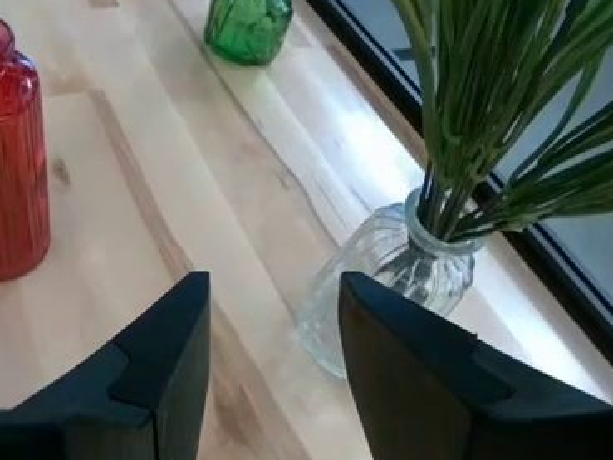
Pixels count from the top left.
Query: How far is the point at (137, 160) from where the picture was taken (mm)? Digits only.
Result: 339
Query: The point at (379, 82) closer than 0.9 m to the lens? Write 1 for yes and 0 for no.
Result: 1
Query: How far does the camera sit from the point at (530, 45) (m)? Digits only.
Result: 0.14
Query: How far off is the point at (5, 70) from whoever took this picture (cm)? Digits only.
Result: 19
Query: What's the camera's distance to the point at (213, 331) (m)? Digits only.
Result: 0.29
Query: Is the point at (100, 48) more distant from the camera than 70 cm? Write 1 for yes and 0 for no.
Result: 0
